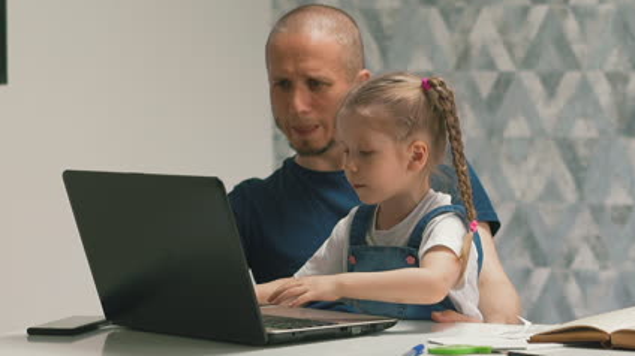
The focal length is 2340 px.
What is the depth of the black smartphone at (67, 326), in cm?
258.0
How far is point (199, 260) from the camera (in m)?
2.505
